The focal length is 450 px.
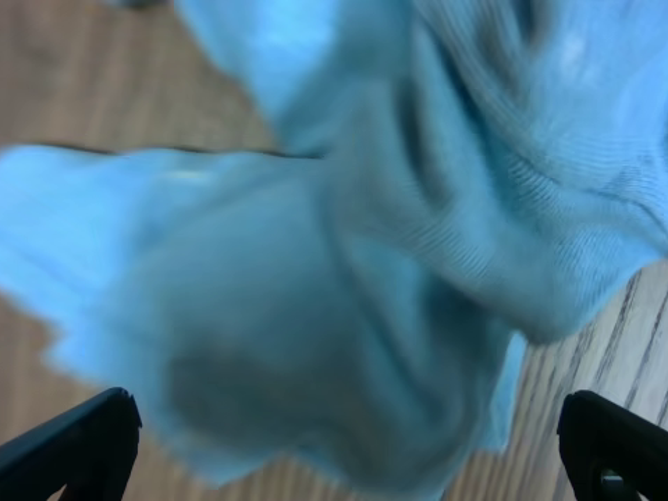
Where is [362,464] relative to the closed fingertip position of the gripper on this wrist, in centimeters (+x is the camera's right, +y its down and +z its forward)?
(0.6, 2.8, 3.6)

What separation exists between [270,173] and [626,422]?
3.81 inches

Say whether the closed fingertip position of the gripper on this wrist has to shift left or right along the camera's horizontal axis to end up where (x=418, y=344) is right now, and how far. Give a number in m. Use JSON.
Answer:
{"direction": "right", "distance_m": 0.019}

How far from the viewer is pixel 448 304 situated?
11.5 cm

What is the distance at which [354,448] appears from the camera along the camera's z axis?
0.429 feet

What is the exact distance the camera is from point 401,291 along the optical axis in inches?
4.47

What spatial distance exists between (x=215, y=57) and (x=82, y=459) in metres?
0.099

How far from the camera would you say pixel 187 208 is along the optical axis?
129 mm

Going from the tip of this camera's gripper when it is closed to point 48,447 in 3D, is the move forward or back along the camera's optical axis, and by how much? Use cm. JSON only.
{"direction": "back", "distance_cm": 2.6}

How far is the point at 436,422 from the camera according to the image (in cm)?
12.4

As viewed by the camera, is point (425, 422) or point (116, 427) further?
point (425, 422)

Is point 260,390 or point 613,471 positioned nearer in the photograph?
point 613,471

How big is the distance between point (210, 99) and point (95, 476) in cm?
9.3

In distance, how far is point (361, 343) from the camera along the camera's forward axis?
0.407ft

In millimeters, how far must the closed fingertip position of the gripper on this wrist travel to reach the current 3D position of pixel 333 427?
40

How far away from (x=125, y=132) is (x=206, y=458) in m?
0.098

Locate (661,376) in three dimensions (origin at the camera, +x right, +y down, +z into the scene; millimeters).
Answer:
(91, 35, 121)

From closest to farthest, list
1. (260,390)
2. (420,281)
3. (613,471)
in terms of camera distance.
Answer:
(613,471) < (420,281) < (260,390)

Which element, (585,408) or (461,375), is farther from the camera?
(461,375)

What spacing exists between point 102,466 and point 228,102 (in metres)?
0.091

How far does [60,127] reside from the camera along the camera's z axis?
0.131 m

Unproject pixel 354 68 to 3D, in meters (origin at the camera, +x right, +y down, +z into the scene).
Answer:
(0.005, -0.043, 0.106)

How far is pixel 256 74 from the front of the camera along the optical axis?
11.2 cm

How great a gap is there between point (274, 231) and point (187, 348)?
0.044 m

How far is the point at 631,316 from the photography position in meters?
0.120

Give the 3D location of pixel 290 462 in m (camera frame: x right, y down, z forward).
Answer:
(-0.013, 0.065, 0.138)

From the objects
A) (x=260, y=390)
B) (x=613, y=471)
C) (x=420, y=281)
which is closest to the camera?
(x=613, y=471)
